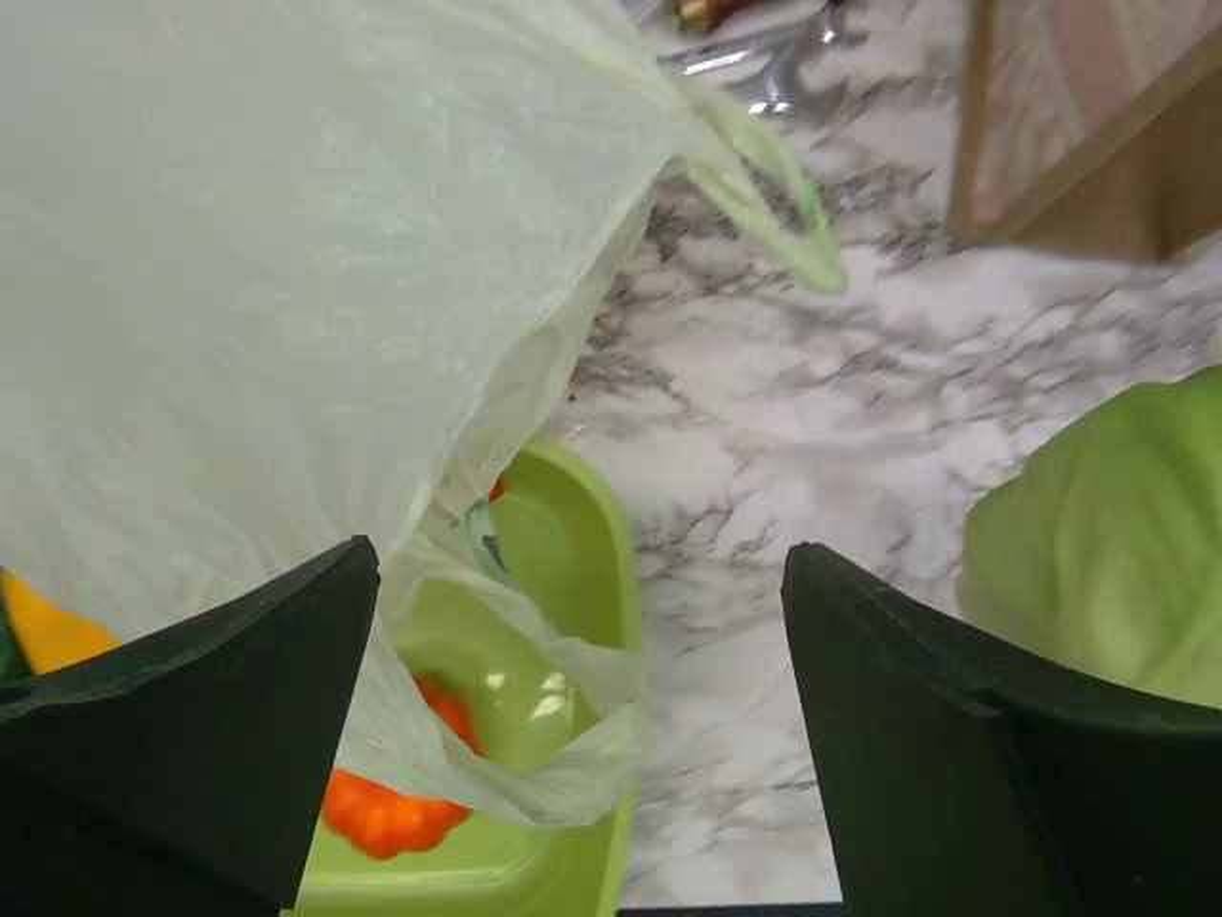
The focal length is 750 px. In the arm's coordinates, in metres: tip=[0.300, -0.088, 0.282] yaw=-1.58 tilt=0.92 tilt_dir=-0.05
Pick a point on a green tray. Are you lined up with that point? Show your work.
Green tray: at (562, 526)
Spot straight below the gripper: (580, 526)
Gap right in the image ≈ -0.010 m
Gap up in the image ≈ 0.000 m
Image right, in the arm's axes = (cos(yaw), sin(yaw)) = (cos(-1.58), sin(-1.58)) = (-0.009, -1.000)
Image up, in the arm's axes = (-sin(yaw), cos(yaw)) = (1.000, -0.009)
Move = gap right × image right + gap up × image up = -0.010 × (-0.009, -1.000) + 0.000 × (1.000, -0.009) = (0.000, 0.010) m
Target = tip + move = (0.300, -0.088) + (0.000, 0.010) = (0.300, -0.078) m
Length of the move = √(0.000² + 0.010²) = 0.010 m
Lined up (within 0.02 m)? 0.010 < 0.02, so yes
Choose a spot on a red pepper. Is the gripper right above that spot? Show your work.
Red pepper: at (384, 822)
Spot straight below the gripper: (580, 526)
Gap right in the image ≈ -0.091 m
Gap up in the image ≈ -0.134 m
Image right, in the arm's axes = (cos(yaw), sin(yaw)) = (cos(-1.58), sin(-1.58)) = (-0.009, -1.000)
Image up, in the arm's axes = (-sin(yaw), cos(yaw)) = (1.000, -0.009)
Move = gap right × image right + gap up × image up = -0.091 × (-0.009, -1.000) + (-0.134) × (1.000, -0.009) = (-0.133, 0.092) m
Target = tip + move = (0.300, -0.088) + (-0.133, 0.092) = (0.167, 0.004) m
Length of the move = √((-0.133)² + 0.092²) = 0.162 m
Lined up (within 0.02 m)? 0.162 ≥ 0.02, so no
